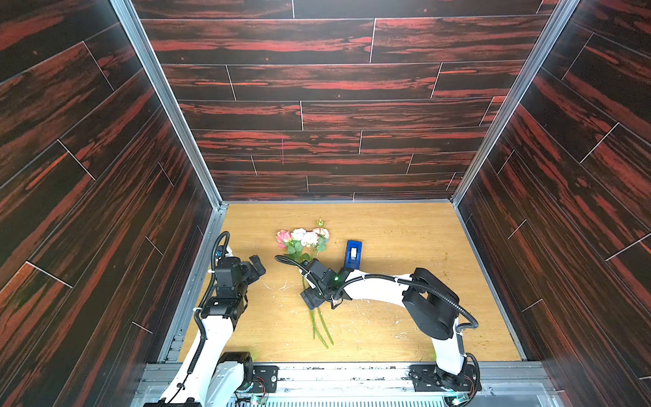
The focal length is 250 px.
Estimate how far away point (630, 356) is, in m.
0.550
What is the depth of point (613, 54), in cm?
57.1
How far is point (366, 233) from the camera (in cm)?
110.4
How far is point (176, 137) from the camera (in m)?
0.937
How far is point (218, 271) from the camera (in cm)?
60.3
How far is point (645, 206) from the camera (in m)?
0.515
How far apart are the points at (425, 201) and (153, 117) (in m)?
1.163
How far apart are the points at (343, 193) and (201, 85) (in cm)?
69.8
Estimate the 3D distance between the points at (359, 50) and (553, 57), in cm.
57.3
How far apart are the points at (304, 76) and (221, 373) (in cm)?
87.6
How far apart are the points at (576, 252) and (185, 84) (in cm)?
126.5
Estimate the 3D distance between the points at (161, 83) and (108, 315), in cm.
71.3
